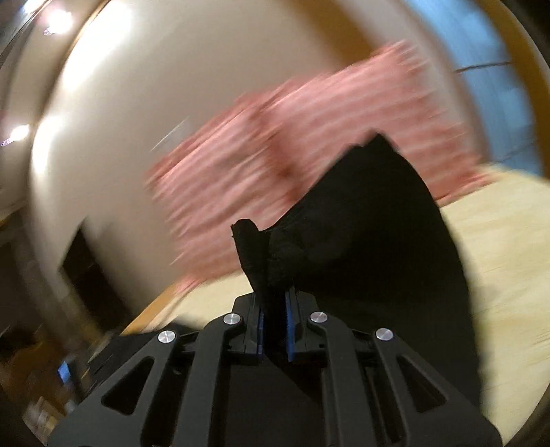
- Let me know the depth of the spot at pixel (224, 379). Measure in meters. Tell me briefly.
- I'd say 0.053 m.
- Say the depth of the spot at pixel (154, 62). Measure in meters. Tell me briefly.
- Maybe 0.558 m.
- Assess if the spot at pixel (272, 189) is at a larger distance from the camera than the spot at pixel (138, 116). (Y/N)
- N
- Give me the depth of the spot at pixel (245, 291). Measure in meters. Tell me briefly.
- Close to 0.434 m.
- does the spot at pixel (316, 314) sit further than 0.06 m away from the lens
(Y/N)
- Y
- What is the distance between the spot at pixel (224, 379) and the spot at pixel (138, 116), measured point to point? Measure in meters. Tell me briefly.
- Looks like 0.947 m.
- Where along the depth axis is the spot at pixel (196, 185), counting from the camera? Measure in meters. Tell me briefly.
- 0.578 m from the camera.
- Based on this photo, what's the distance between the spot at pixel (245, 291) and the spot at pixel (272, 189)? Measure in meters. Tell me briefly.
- Somewhere around 0.251 m.
